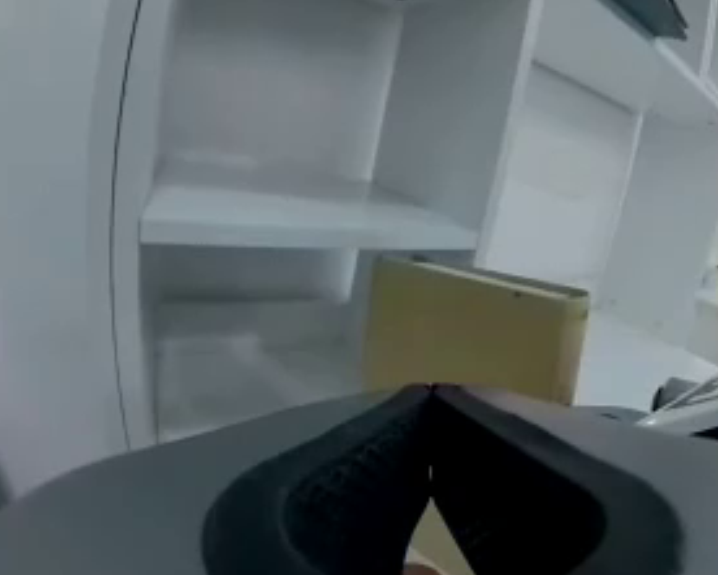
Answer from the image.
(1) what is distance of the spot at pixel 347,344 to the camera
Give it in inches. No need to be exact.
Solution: 23
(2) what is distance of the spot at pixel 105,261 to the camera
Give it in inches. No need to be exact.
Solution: 8
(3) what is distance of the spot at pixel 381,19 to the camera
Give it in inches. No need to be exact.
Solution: 16
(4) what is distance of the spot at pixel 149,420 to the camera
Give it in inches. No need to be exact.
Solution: 11
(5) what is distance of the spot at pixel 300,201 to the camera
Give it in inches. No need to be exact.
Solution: 13
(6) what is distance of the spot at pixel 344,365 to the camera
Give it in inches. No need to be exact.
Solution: 21
